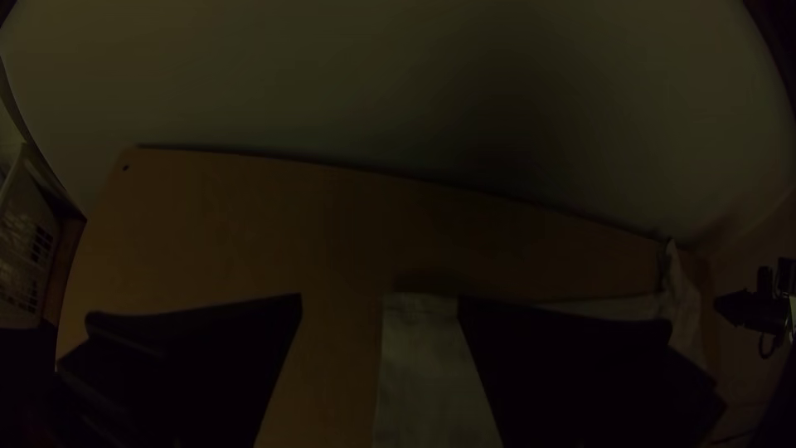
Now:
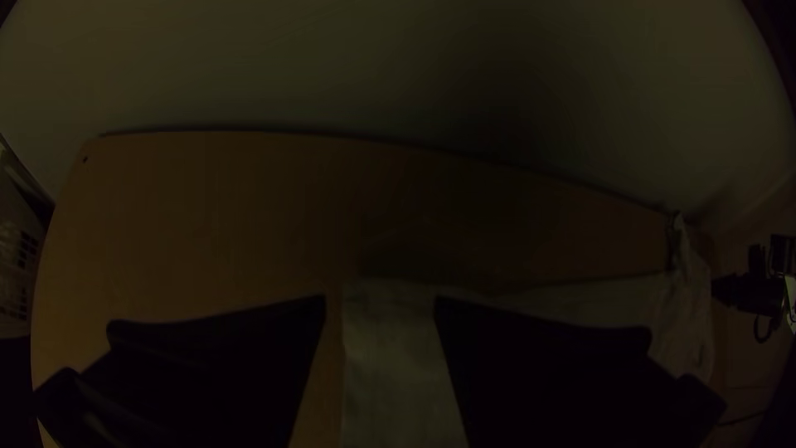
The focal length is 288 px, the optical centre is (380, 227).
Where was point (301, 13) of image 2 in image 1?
[350, 62]
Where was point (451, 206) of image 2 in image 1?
[467, 235]
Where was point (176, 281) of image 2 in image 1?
[228, 289]
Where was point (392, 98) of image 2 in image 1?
[420, 139]
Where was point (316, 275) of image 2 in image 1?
[357, 289]
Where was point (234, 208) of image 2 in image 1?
[283, 229]
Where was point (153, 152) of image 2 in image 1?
[199, 169]
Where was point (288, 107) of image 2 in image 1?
[329, 141]
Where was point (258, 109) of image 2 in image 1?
[300, 140]
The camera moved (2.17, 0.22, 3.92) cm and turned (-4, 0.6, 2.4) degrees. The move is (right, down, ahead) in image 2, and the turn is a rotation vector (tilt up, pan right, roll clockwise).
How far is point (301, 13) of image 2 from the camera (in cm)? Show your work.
Match in image 1: (350, 62)
Lens distortion: too large to triangulate
Estimated depth ≈ 14.3 cm
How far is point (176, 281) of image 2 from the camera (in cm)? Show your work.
Match in image 1: (228, 289)
Lens distortion: too large to triangulate
Estimated depth ≈ 15.3 cm
